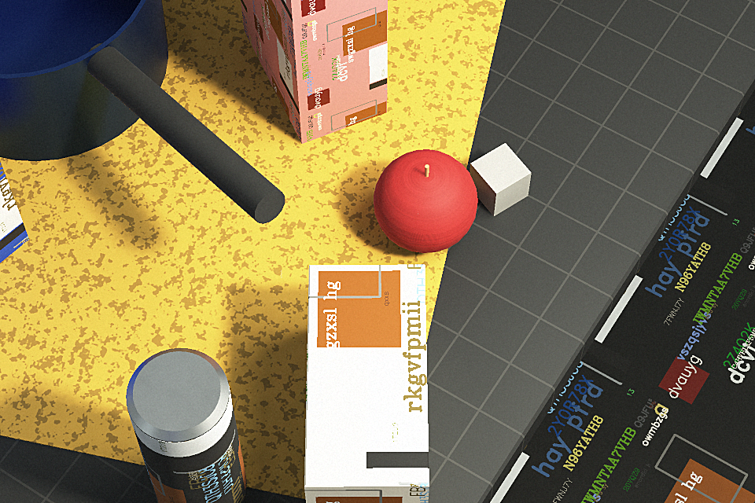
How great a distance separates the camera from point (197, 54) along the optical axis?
3.638 ft

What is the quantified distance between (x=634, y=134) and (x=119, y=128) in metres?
0.338

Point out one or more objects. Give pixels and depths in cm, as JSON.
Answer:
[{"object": "can", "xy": [186, 428], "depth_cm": 82.5}]

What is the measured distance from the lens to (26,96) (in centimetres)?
100.1

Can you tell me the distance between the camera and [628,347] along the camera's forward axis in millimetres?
2046

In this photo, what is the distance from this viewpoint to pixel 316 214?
3.429 ft

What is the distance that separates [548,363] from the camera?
993 millimetres

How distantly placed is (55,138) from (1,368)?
0.155 metres

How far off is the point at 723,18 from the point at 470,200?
0.839 feet

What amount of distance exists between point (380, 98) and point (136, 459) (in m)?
0.285

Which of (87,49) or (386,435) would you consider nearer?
(386,435)

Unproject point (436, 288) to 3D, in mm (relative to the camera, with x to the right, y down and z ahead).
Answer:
(37, 23, 1018)

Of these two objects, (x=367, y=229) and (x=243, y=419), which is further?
(x=367, y=229)

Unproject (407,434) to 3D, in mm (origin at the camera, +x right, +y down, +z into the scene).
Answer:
(16, 99, 883)

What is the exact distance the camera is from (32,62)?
110.1cm

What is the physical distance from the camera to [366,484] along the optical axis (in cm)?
86.9

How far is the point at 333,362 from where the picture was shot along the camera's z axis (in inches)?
35.63

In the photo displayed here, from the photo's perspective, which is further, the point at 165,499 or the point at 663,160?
the point at 663,160
